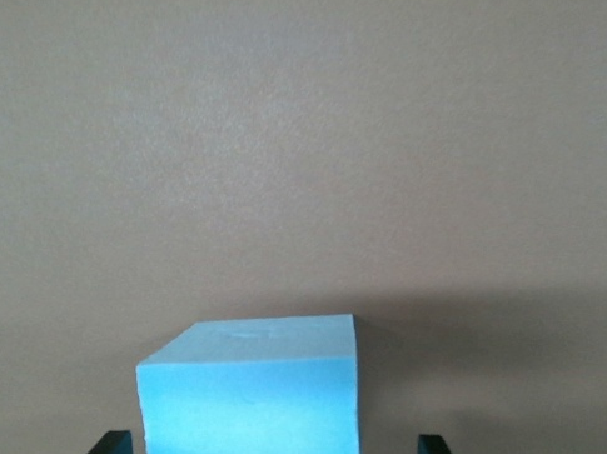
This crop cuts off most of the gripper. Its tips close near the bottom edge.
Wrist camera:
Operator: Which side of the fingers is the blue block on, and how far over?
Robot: Left by 0.5 centimeters.
